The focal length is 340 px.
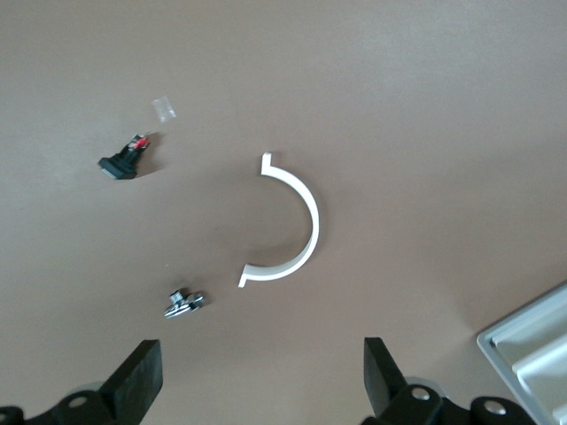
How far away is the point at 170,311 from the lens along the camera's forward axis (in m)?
0.531

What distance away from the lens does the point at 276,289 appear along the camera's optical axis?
51.5cm

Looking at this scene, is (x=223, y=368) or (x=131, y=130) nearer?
(x=131, y=130)

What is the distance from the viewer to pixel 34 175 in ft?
1.617

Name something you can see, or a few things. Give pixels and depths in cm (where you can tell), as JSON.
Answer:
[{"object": "metal screw", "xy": [183, 304], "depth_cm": 52.0}, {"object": "half ring", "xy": [314, 221]}]

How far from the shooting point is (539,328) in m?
0.467

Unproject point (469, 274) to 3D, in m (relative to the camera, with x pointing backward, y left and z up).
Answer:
(-0.484, -0.259, -0.082)

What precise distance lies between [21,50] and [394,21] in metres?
0.473

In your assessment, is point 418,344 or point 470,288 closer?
point 470,288

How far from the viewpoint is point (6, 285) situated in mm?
552

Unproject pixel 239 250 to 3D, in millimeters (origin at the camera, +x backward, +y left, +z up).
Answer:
(-501, 68, -49)

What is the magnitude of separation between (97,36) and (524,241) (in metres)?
0.624

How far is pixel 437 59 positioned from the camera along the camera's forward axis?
40.9 centimetres

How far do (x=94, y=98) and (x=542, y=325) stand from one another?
0.680m

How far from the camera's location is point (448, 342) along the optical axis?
1.703 ft

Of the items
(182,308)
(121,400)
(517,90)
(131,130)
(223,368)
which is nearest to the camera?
(121,400)

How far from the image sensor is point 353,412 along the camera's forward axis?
1.876 ft

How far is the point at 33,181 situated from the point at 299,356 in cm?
48.0
